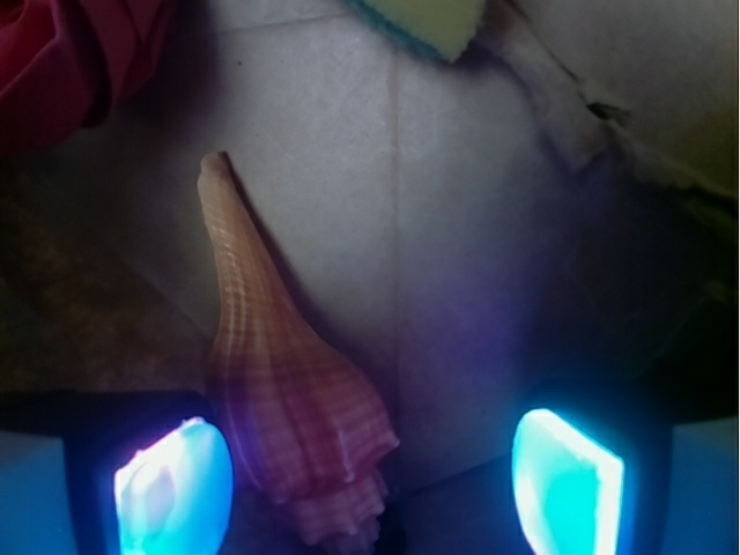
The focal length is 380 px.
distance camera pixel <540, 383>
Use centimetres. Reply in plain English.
7.1 cm, roughly.

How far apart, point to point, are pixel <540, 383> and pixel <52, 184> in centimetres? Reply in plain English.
Roughly 10.9 cm.

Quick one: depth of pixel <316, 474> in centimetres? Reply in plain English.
Its depth is about 6.2 cm.

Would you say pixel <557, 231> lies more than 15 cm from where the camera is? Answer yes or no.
No

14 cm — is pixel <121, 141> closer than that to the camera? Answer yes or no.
Yes

